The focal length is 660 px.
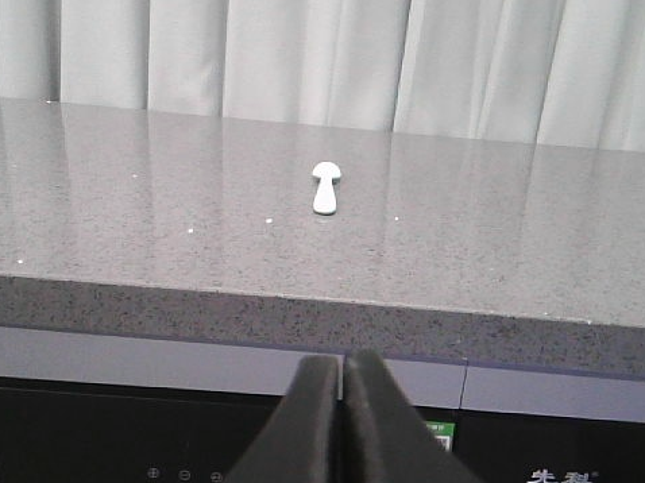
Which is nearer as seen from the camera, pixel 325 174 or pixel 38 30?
pixel 325 174

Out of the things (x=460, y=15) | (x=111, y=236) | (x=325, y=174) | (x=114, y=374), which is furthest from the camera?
(x=460, y=15)

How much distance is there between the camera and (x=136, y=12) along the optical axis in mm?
1018

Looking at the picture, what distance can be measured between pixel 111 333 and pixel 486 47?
2.499 ft

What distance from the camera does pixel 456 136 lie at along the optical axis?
1.067 m

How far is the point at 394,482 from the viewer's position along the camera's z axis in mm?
78

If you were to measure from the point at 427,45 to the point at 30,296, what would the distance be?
0.726 m

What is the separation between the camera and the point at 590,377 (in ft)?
1.605

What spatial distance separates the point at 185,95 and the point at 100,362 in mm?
643

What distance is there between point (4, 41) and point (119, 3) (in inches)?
7.73

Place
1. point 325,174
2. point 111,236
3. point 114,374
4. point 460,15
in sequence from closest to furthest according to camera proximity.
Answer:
point 114,374, point 111,236, point 325,174, point 460,15

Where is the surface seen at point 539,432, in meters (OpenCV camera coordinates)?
(0.164, 0.145, 0.514)

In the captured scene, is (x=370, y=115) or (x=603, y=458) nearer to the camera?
(x=603, y=458)

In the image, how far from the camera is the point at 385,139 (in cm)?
99.6

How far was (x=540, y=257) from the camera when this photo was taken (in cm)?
57.4

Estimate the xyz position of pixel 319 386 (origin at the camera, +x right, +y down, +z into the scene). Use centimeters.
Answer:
(-0.1, 2.2, 10.2)

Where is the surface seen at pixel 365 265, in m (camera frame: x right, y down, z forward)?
(0.033, 0.019, 0.529)

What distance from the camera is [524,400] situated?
501mm

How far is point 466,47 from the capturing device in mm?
1026

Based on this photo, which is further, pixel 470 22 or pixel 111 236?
pixel 470 22

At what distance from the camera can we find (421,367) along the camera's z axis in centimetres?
49.1

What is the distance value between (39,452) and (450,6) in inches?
31.69

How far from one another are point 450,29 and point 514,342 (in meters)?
0.668
